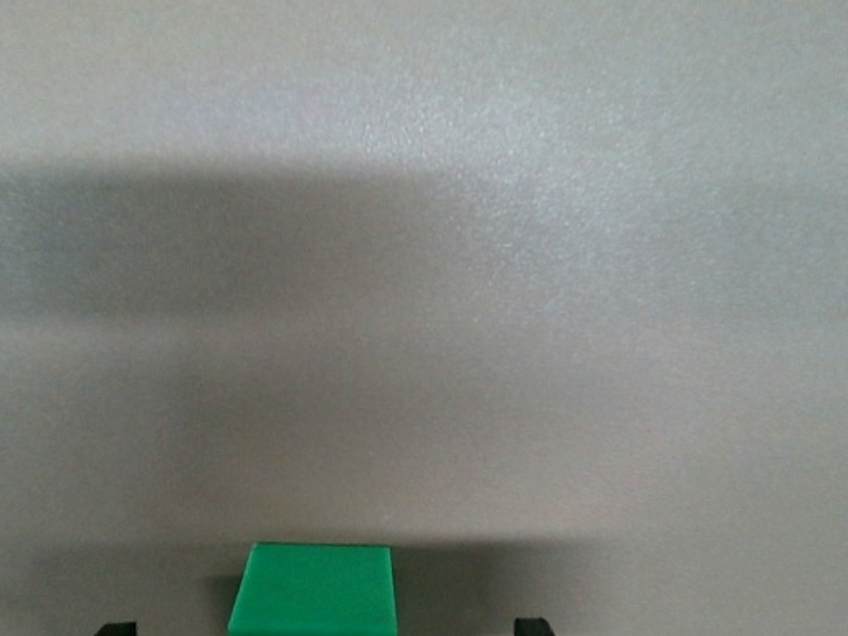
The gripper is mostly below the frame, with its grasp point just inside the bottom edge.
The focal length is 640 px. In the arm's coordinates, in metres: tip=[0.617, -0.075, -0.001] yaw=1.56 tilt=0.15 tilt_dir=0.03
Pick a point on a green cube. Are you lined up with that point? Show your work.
Green cube: pixel (311, 623)
Where the gripper would land: (327, 631)
Offset right in the picture ≈ -0.001 m
Offset up in the picture ≈ 0.022 m
Picture right, in the arm's axes = (cos(yaw), sin(yaw)) = (cos(1.56), sin(1.56)) = (0.011, 1.000)
Picture up, in the arm's axes = (-sin(yaw), cos(yaw)) = (-1.000, 0.011)
Move = offset right × picture right + offset up × picture up = -0.001 × (0.011, 1.000) + 0.022 × (-1.000, 0.011) = (-0.022, -0.001) m
Target = tip + move = (0.617, -0.075) + (-0.022, -0.001) = (0.595, -0.076) m
Distance to move = √((-0.022)² + (-0.001)²) = 0.022 m
Lined up (within 0.02 m)? 0.022 ≥ 0.02, so no
